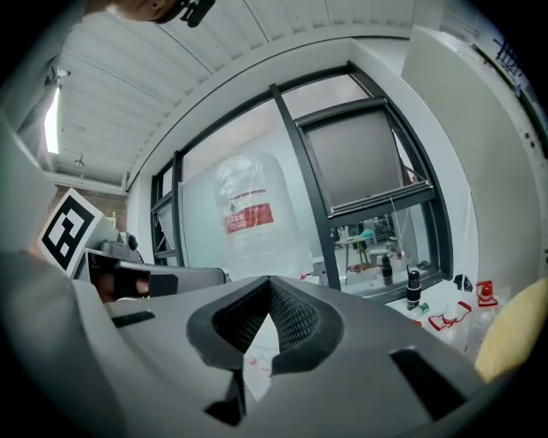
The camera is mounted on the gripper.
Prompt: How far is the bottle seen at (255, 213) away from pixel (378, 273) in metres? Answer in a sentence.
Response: They're about 1.19 m apart.

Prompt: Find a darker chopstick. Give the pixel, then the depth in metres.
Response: I don't see a darker chopstick.

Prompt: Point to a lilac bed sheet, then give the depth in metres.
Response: No lilac bed sheet in view, so I can't say.

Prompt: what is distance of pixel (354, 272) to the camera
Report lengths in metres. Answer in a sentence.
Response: I'd say 0.93 m.

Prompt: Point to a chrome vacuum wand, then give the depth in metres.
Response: I can't answer that: there isn't a chrome vacuum wand in the photo.

